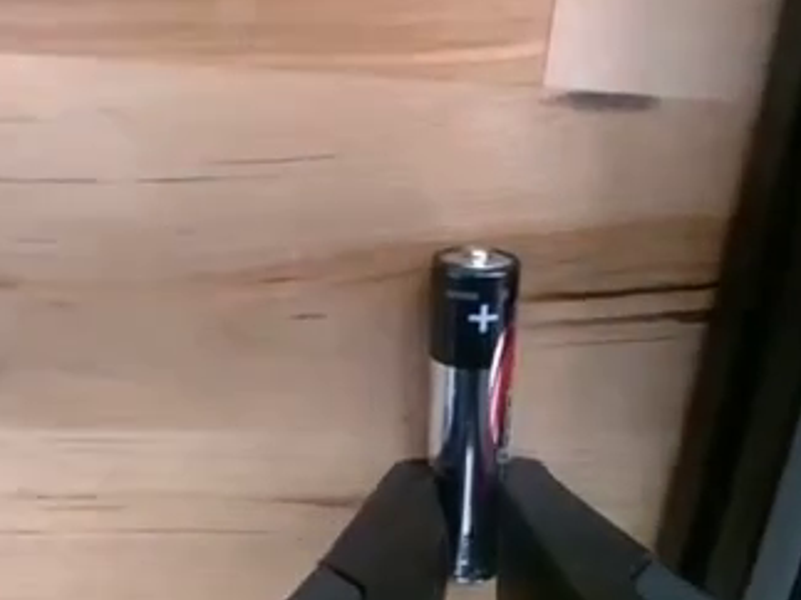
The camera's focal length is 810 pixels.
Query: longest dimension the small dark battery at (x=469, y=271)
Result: 4.2 cm
